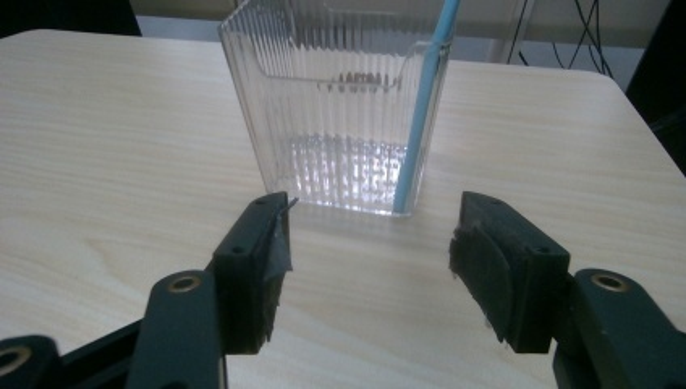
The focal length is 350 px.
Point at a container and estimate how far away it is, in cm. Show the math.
Position in the image: (340, 114)
Edges: (241, 107), (437, 107)
Size in the image = 437 - 241 = 196 px
Actual size: about 10.5 cm
Depth = focal length * actual size / size in the image = 350 * 10.5 / 196 = 18.8 cm
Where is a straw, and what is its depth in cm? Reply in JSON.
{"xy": [421, 114], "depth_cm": 17.2}
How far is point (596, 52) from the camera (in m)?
1.47
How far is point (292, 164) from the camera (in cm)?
21.8
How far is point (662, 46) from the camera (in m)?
1.01
